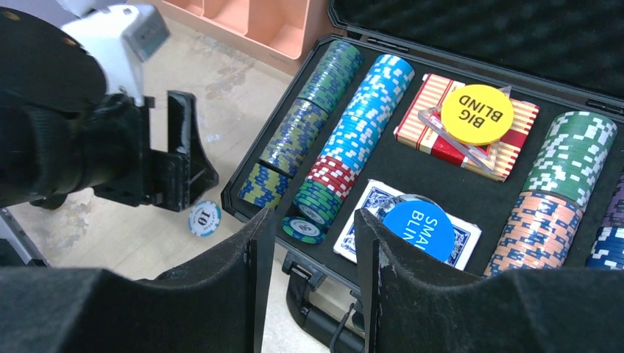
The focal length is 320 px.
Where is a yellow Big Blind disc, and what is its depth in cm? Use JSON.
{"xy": [477, 114], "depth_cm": 23.5}
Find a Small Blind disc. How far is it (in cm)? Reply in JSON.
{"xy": [421, 224], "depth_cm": 22.3}
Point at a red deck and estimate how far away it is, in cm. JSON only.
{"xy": [431, 134], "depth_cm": 25.5}
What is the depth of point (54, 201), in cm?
41.6
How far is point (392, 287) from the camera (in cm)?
7.5
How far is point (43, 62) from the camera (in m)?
0.148
